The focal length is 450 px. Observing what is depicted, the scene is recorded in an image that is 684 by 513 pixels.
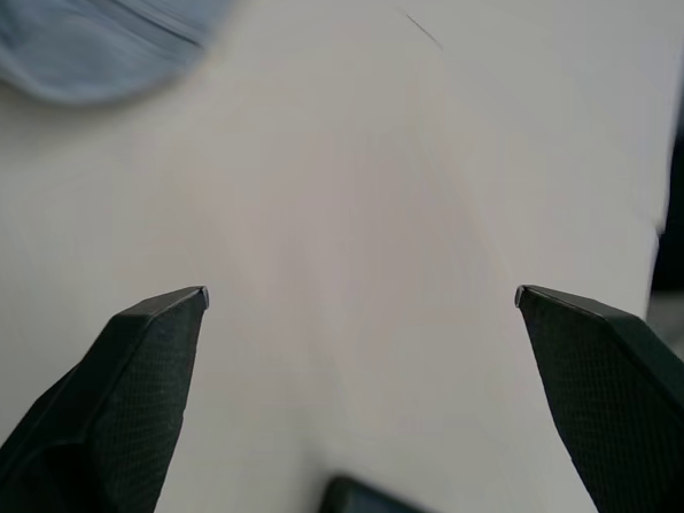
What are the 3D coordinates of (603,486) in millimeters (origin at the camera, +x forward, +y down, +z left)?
(71, 36, -41)

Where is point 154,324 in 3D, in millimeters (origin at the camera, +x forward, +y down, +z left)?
(72, 11, 30)

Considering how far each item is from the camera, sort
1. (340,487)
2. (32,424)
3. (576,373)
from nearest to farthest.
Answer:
1. (32,424)
2. (576,373)
3. (340,487)

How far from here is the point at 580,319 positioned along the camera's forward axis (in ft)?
0.259

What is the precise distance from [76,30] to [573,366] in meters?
0.202

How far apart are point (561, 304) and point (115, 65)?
18.2 centimetres

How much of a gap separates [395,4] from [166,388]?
30.5 cm

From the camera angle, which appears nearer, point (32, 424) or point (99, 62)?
point (32, 424)

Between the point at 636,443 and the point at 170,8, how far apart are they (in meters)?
0.227

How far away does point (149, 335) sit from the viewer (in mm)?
70

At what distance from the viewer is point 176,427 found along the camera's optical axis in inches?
3.22

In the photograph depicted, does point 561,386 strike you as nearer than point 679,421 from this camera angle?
No

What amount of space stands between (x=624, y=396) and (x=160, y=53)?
20.3 cm

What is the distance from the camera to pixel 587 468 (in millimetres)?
76

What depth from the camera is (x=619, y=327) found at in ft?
0.235

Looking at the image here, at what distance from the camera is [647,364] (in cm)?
6.5

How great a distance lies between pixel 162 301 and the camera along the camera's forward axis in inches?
3.47

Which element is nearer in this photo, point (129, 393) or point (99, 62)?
point (129, 393)

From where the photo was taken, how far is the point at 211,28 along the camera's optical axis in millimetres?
213

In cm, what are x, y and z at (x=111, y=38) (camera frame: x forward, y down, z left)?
(18.0, -8.9, 9.4)

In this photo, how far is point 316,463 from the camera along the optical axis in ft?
0.507

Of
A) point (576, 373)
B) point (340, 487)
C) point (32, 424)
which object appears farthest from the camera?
point (340, 487)

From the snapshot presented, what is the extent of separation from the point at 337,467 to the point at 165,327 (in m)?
0.106
